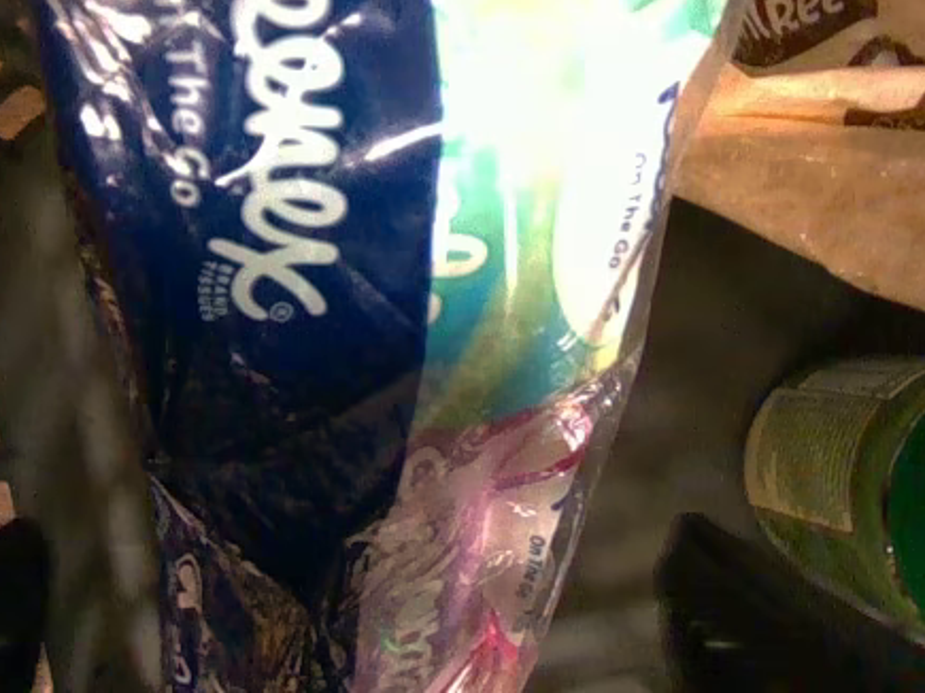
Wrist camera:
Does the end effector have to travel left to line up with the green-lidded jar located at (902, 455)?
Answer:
no
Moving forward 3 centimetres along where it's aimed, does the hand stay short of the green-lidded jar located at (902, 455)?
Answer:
yes
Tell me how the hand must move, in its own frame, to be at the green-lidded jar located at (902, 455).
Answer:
11.5 centimetres right, then 2.2 centimetres down, then 5.1 centimetres forward
